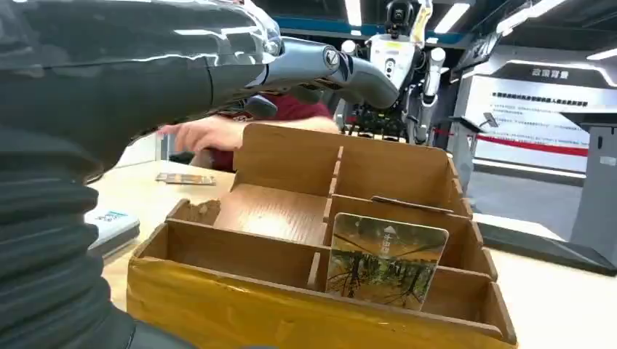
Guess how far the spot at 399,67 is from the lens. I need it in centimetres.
187.9 centimetres
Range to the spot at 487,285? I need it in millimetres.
138 millimetres
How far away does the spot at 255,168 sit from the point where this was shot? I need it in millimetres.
272 millimetres
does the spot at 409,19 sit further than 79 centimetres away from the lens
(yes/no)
Yes
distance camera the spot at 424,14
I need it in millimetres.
1834 millimetres
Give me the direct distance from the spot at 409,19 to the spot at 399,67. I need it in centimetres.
30.6 centimetres
